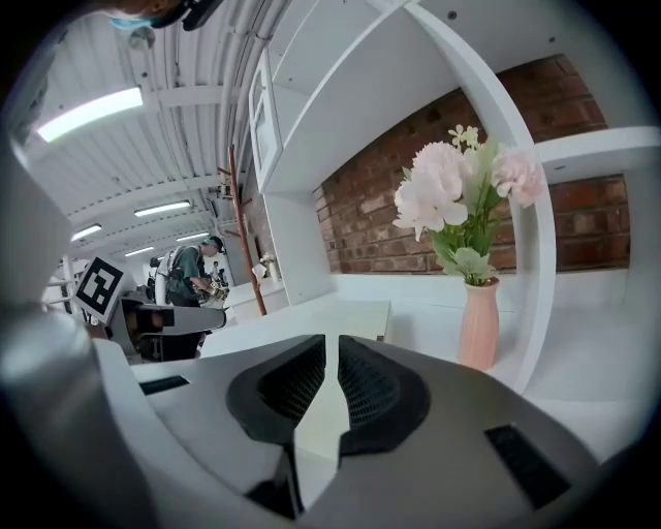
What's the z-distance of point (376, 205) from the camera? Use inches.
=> 21.7 in.
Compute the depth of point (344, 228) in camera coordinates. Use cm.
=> 72.5 cm.
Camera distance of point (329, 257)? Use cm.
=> 88.3 cm.
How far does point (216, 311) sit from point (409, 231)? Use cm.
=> 52.2 cm.
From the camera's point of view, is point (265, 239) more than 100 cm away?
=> Yes.
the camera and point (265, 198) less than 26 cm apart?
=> No.
